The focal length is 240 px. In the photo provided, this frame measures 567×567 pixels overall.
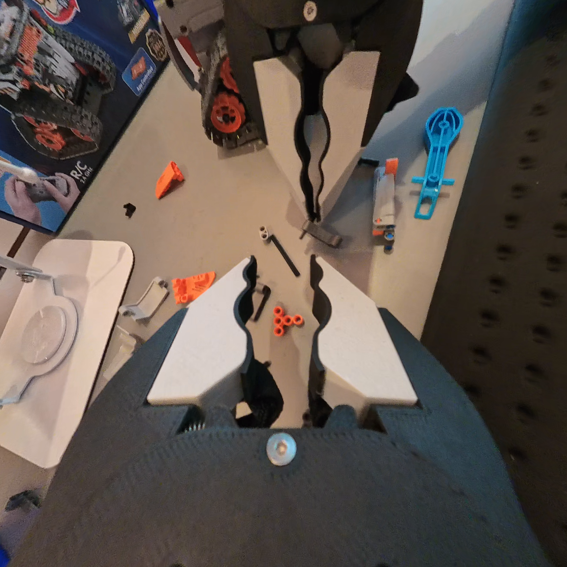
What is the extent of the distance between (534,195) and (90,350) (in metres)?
0.39

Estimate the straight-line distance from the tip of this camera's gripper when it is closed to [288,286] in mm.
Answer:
54

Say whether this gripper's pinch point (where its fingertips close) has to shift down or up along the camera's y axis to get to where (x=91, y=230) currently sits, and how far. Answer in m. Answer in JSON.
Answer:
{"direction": "up", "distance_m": 0.051}

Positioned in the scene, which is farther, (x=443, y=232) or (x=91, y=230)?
(x=91, y=230)

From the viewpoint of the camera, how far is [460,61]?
211 mm

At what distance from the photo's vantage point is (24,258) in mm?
323

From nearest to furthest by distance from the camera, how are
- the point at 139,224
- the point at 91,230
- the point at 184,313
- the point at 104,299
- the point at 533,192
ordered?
the point at 184,313 < the point at 533,192 < the point at 104,299 < the point at 139,224 < the point at 91,230

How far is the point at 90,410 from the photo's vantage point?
6.0 cm

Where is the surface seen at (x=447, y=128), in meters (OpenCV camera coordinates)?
(0.132, -0.125, 0.192)

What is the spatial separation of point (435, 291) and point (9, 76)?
44.1 centimetres

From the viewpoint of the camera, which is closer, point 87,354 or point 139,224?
point 87,354

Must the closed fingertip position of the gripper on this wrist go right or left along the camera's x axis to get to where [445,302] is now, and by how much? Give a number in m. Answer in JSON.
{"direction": "right", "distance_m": 0.104}

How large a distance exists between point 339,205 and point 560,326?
0.16m

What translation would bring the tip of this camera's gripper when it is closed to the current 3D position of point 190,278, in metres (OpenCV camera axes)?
(-0.089, 0.010, 0.078)

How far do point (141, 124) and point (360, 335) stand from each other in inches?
16.09

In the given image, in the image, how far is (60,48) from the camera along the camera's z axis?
25.9cm

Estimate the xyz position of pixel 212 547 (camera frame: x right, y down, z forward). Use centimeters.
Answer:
(-1.1, 4.2, 3.8)

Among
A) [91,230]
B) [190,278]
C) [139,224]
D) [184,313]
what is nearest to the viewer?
[184,313]

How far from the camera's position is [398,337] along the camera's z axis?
0.264 feet

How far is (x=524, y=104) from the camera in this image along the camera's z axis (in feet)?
0.54

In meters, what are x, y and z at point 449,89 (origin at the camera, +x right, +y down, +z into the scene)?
(0.145, -0.169, 0.208)

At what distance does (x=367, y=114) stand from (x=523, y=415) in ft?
0.58

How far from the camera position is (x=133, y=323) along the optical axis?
239 millimetres

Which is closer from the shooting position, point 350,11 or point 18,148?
point 350,11

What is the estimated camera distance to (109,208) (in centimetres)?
29.9

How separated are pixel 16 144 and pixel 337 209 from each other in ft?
1.15

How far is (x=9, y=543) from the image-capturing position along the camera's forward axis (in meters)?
0.21
